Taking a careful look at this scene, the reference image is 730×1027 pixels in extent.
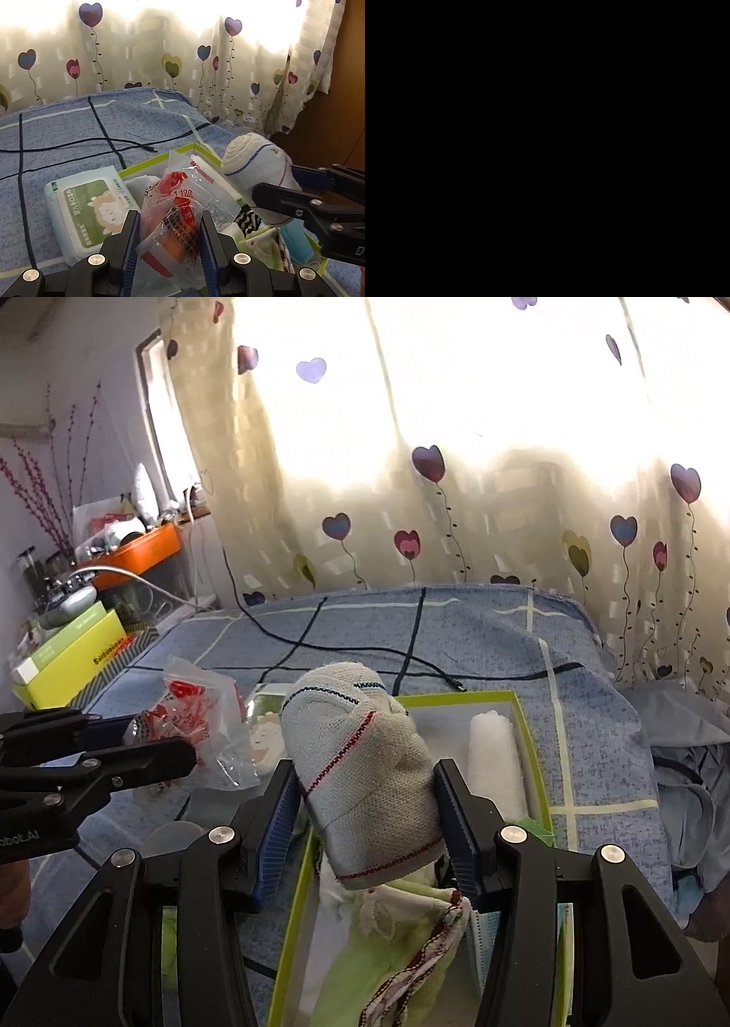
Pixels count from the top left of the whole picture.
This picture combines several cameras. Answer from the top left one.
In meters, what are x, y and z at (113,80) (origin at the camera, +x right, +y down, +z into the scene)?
(-0.181, -0.180, 0.546)

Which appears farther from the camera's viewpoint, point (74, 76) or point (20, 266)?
point (74, 76)

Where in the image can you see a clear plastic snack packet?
(175,207)

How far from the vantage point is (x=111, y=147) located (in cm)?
37.3

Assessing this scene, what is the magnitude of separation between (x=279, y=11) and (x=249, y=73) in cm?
27.1

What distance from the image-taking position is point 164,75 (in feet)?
2.08

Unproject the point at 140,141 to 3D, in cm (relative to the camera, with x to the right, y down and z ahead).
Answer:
(-7.8, -1.2, 40.1)

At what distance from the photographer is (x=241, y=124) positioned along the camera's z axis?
35.02 inches

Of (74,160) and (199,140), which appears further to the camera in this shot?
(199,140)

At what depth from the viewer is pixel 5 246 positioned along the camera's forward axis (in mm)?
184

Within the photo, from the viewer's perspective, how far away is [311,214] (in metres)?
0.12

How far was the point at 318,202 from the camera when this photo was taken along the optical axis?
11.8 centimetres

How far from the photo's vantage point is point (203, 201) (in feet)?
0.41

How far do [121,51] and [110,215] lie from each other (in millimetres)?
428

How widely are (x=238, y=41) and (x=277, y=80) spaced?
25.8 cm

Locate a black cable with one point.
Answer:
(53, 148)

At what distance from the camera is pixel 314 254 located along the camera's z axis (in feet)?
0.79

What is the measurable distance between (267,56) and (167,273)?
80.0 cm

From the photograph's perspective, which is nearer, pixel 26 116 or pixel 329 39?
pixel 26 116
